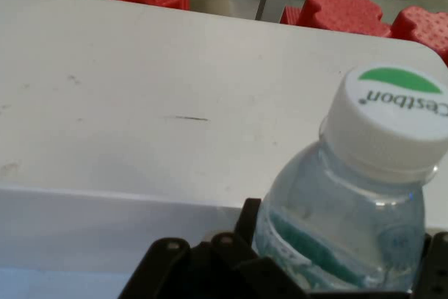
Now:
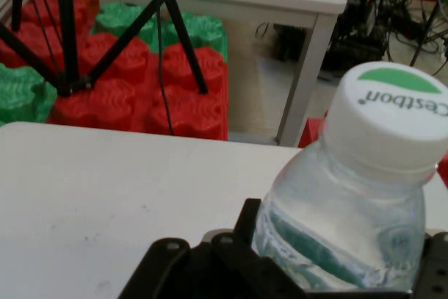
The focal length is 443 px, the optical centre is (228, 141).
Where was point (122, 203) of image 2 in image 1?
[41, 73]
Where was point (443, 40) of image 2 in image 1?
out of view
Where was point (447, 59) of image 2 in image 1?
out of view
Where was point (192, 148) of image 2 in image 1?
[140, 14]
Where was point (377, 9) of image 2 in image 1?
out of view
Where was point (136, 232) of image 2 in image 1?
[60, 107]
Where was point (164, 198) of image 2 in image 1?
[101, 70]
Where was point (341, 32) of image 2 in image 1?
out of view
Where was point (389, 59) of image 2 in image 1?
out of view
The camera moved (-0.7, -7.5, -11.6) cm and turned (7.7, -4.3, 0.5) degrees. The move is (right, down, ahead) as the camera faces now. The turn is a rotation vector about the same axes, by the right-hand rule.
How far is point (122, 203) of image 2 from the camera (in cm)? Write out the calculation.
In image 1: (41, 73)
Lens distortion: small
Corrected for the turn = (41, 73) rotated by (-7.7, 4.3, -0.5) degrees = (81, 136)
Disparity in y = 136 - 203 = -67 px
Pixels from centre = 136 - 141 = -5 px
Depth = (focal length * move down - pixels from centre * move ahead) / disparity = (443 * (-7.5) - (-5) * (-11.6)) / (-67) = (-3322.5 - 58) / (-67) = -3380.5 / (-67) = 50.5 cm
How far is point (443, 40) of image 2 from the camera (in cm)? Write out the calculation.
In image 1: out of view, so can't triangulate
Depth ~ 225.8 cm
